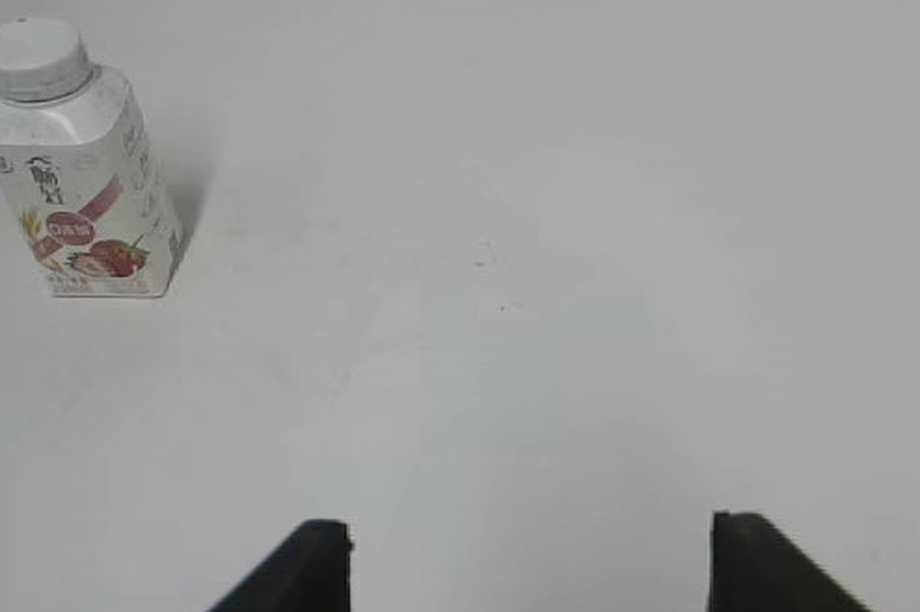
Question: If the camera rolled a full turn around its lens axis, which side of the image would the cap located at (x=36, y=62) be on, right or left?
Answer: left

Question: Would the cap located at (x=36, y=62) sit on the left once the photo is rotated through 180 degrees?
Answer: no

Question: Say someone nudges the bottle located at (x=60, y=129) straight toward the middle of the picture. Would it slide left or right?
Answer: right

